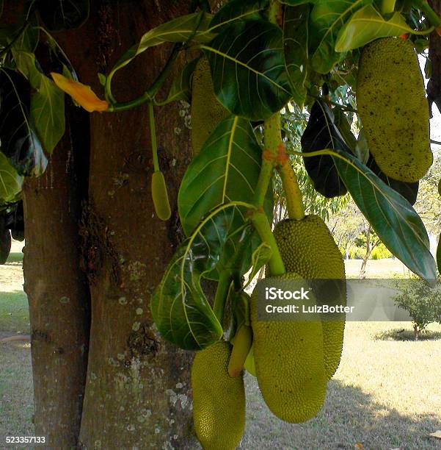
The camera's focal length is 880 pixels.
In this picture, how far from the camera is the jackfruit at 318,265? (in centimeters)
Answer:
about 179.9 cm
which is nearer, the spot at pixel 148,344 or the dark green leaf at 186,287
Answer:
the dark green leaf at 186,287
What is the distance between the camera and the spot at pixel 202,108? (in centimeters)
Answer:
about 203.1 cm
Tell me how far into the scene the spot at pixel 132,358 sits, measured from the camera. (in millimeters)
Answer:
about 2579 mm
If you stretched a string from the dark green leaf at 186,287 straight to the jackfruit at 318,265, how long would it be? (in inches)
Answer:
about 11.6 in
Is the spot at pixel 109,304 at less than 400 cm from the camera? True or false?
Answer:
true
